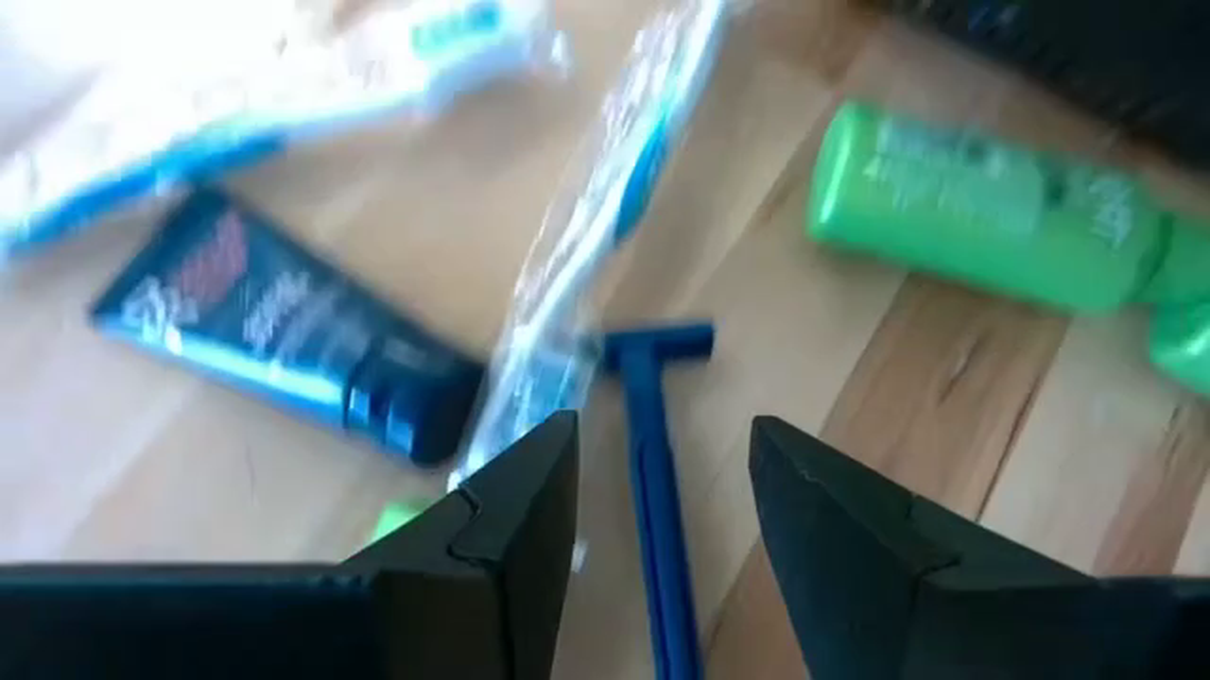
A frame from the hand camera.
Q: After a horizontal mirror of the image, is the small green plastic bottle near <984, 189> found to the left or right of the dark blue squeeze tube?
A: left
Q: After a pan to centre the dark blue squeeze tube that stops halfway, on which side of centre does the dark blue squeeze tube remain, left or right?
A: left
